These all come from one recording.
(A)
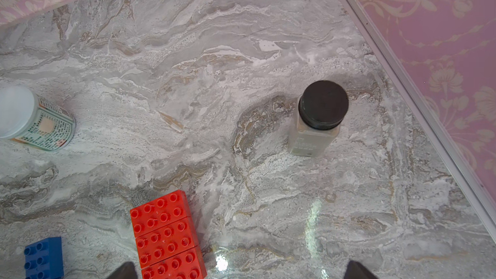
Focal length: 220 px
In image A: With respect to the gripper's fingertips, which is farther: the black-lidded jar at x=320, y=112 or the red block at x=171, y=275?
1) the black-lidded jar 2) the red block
2) the red block
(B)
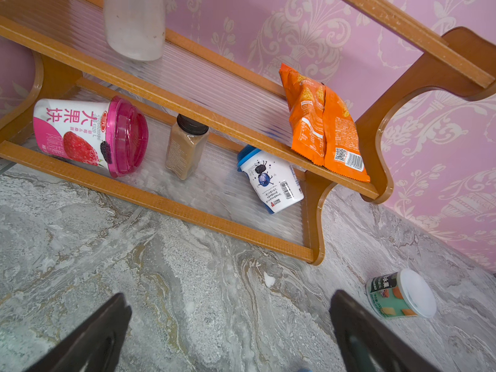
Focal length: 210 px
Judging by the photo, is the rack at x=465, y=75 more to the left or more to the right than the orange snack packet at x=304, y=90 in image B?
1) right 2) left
1) right
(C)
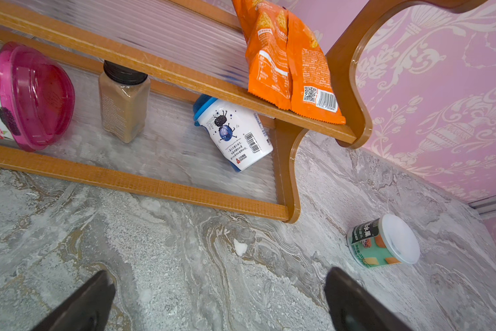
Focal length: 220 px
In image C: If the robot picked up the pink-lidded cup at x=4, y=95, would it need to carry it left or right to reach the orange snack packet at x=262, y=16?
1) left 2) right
2) right
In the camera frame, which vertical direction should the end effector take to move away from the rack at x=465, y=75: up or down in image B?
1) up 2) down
2) down
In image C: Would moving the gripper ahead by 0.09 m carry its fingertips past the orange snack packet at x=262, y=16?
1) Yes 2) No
2) No
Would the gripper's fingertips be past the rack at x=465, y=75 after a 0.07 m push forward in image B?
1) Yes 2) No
2) No
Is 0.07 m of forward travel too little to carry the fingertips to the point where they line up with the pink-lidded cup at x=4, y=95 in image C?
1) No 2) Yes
2) Yes
